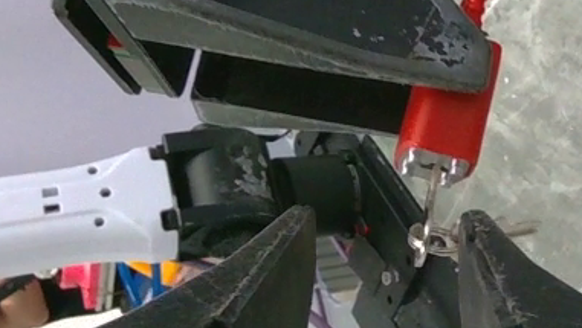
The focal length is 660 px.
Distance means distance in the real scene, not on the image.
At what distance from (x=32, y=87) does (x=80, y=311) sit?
92.5 cm

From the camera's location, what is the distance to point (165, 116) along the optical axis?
31.15 inches

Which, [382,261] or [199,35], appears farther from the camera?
[382,261]

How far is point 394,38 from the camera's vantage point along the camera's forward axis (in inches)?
5.75

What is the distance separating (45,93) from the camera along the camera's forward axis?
724 mm

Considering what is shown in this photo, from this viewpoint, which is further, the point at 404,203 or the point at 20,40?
the point at 20,40

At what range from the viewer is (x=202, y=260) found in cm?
47.8

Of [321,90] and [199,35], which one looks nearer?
[199,35]

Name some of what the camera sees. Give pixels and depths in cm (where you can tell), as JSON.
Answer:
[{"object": "red padlock", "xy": [445, 131], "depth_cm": 14.8}, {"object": "key", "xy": [431, 196]}]

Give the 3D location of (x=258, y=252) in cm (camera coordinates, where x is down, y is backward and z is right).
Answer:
(1.5, -11.8, -0.5)

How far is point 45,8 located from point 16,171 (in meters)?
0.204

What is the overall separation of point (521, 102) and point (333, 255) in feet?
0.804

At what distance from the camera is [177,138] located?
44.8cm

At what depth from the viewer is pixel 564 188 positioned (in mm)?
328

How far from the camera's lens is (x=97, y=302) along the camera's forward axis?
1473 millimetres

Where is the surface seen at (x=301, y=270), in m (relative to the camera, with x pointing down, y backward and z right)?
(0.021, -0.133, 0.003)

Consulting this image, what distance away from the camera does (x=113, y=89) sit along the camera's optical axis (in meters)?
0.747

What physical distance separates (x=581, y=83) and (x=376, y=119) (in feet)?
0.602
